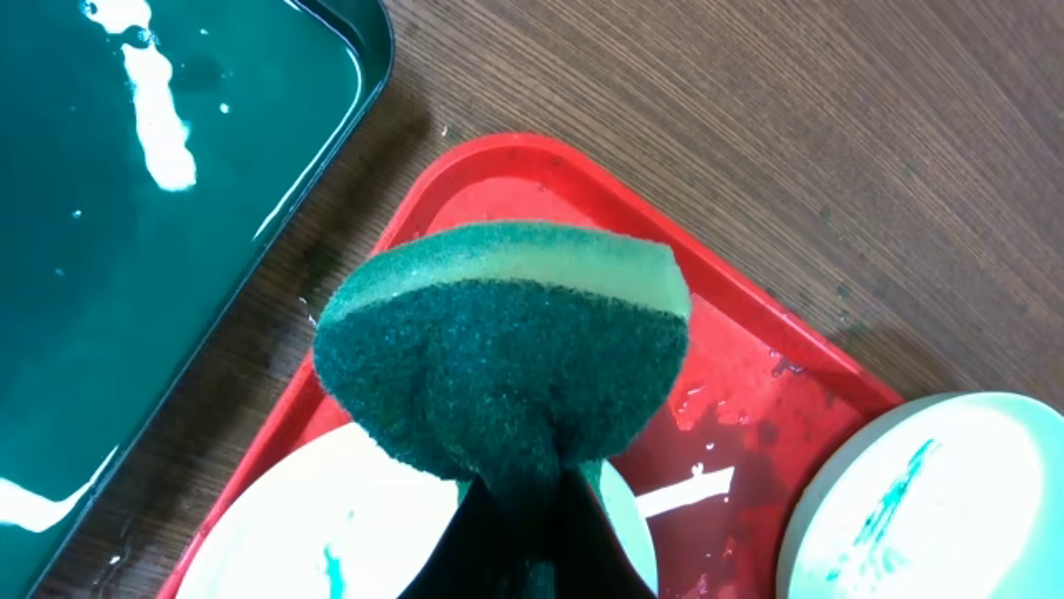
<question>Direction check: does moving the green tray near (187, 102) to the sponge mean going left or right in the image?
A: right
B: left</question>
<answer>A</answer>
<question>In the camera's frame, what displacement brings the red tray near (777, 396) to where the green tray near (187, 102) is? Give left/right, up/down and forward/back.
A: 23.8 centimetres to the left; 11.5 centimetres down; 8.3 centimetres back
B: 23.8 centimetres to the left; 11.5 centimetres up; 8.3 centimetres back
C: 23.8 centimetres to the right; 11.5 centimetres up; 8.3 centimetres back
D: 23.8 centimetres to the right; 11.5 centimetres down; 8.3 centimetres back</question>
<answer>B</answer>
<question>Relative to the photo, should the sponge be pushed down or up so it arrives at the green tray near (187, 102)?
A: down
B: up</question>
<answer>B</answer>
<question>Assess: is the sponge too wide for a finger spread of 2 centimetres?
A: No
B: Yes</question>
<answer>B</answer>
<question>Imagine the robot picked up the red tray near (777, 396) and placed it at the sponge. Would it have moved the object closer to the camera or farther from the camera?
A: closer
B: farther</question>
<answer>A</answer>
